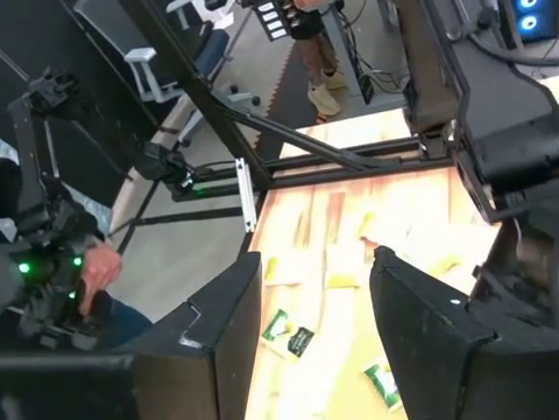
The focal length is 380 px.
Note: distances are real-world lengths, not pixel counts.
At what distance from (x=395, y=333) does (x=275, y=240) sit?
2.153ft

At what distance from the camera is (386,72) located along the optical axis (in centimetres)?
210.4

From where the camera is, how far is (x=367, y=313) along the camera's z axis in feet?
1.86

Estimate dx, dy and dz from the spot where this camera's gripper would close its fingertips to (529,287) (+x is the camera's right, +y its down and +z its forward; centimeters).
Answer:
(15.7, 3.5, 14.4)

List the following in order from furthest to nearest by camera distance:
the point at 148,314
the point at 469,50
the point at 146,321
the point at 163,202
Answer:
the point at 163,202, the point at 148,314, the point at 146,321, the point at 469,50

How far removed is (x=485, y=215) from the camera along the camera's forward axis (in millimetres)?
258

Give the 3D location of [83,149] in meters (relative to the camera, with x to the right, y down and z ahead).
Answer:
(-1.370, -0.419, 2.658)

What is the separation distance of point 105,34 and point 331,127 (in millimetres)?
2027

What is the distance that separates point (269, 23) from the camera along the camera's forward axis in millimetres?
1712

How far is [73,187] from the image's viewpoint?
2528 millimetres

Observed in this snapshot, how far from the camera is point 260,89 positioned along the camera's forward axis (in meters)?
2.89

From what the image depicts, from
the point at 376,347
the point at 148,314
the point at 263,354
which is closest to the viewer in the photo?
the point at 376,347

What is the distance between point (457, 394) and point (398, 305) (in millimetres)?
24

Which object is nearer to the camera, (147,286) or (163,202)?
(147,286)

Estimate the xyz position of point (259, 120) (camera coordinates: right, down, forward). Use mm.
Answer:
(-37, -162, 688)

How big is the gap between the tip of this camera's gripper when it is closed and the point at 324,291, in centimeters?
53.1

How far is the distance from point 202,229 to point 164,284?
1.235ft

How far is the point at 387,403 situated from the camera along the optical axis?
1.556 ft

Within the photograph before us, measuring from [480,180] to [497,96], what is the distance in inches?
2.48

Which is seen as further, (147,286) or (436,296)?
(147,286)

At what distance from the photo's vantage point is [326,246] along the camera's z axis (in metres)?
0.68

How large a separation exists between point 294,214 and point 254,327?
673 millimetres

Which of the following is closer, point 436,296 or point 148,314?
point 436,296

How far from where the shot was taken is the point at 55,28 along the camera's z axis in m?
2.50

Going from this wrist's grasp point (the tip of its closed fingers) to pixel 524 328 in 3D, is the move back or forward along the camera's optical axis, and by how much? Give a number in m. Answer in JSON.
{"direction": "back", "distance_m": 0.047}

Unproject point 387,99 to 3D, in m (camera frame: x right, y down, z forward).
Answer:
(0.578, -0.591, 2.017)

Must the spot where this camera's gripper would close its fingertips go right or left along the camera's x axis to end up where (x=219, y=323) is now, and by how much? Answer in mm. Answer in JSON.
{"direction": "left", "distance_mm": 23}
